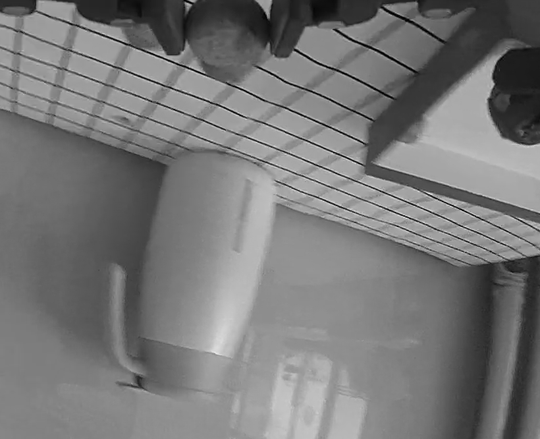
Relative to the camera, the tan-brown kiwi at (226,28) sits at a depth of 13.3 cm.
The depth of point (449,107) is 37.5 cm.
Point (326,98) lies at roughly 40.7 cm from the camera.
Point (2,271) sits 51.9 cm from the camera.
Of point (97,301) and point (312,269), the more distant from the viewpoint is point (312,269).
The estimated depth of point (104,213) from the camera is 58.9 cm.
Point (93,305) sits 56.8 cm from the camera.
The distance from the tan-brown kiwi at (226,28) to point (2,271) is 50.5 cm.
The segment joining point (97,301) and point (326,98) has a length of 36.7 cm.
